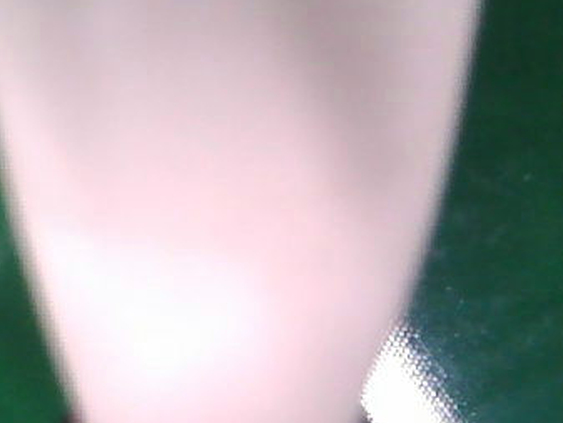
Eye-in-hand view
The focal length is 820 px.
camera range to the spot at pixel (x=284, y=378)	10.5 centimeters
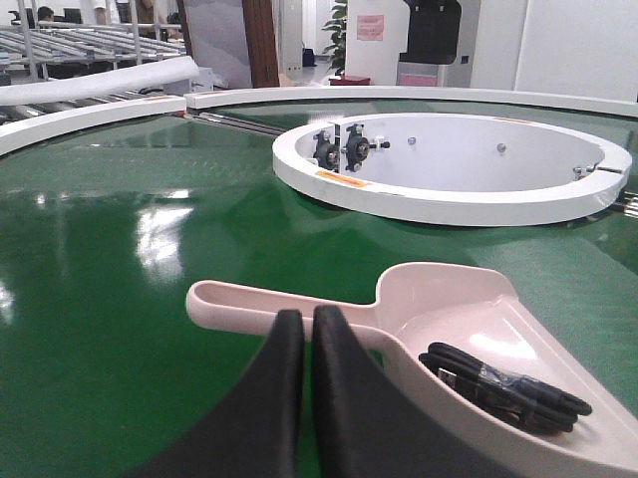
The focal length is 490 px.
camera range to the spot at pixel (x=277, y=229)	60.7 centimeters
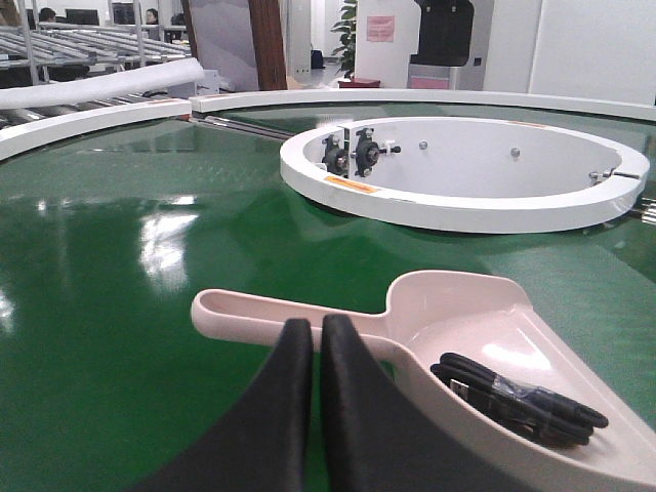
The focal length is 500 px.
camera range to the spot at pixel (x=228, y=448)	7.5 centimeters
